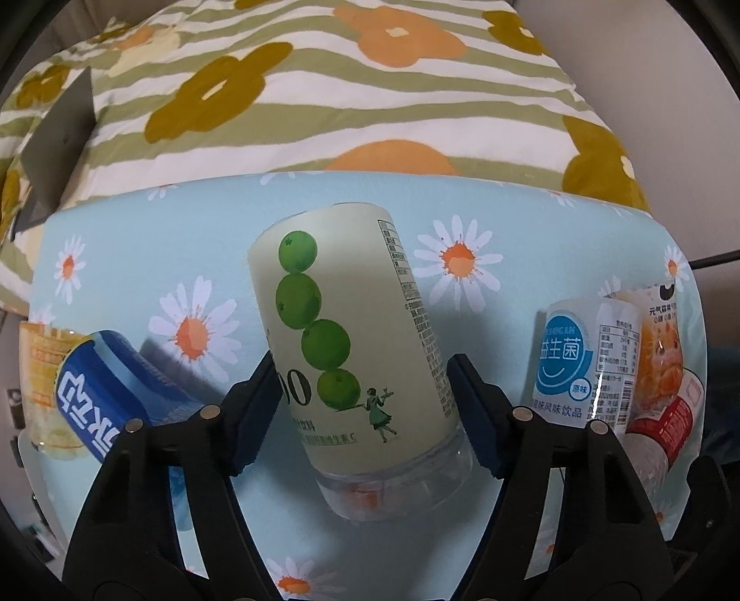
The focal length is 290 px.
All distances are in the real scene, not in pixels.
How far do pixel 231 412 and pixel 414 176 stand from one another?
0.155 m

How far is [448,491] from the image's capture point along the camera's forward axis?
75 millimetres

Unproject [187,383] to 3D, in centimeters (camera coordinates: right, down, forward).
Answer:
(-9.9, 5.5, 12.8)

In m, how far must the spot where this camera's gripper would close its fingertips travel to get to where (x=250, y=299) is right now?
0.067

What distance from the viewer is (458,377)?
97 millimetres

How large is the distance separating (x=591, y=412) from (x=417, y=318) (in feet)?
0.315

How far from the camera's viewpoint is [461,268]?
15.3 cm

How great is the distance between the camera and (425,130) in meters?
0.310

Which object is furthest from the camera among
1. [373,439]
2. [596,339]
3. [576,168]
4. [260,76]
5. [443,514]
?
[260,76]

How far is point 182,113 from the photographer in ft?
1.209

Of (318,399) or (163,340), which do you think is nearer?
(318,399)

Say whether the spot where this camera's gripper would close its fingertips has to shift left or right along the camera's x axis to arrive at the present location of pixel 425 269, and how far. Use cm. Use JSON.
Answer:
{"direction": "right", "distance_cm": 3.1}

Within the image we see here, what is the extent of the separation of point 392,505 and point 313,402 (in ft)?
0.145

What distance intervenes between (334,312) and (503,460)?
65 mm

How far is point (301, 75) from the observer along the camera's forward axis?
1.180 ft

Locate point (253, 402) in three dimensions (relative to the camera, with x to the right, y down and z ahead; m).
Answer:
(-0.036, 0.038, 0.080)

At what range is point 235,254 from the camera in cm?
14.4

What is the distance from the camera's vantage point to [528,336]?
0.487 ft

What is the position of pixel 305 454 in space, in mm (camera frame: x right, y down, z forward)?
(-32, 88, 126)

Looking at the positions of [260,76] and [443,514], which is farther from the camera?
[260,76]

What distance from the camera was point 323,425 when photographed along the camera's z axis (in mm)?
79

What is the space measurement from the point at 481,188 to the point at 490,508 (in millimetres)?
206

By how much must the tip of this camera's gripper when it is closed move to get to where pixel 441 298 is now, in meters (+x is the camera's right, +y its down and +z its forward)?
(0.039, -0.027, 0.018)

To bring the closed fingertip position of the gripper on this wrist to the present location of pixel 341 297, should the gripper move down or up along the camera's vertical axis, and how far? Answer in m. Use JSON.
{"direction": "up", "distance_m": 0.031}

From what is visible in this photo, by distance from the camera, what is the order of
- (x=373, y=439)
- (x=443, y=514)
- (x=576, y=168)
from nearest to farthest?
(x=373, y=439) < (x=443, y=514) < (x=576, y=168)

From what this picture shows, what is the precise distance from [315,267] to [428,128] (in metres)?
0.309

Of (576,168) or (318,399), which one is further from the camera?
(576,168)
